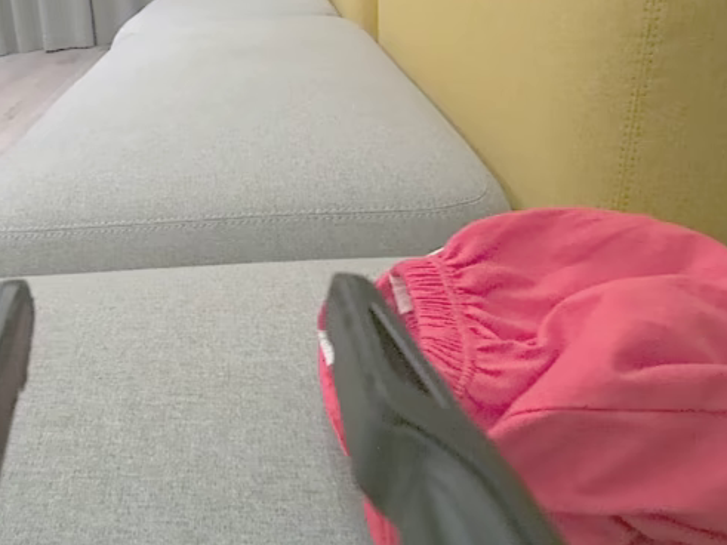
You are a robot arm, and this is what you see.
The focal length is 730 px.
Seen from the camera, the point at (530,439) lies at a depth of 23 centimeters.
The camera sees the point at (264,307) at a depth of 41 centimeters.
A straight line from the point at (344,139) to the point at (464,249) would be 47 centimeters long.
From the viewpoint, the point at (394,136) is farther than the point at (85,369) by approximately 44 centimeters.
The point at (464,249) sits 31 centimeters from the camera.
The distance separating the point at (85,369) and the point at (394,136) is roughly 51 centimeters.
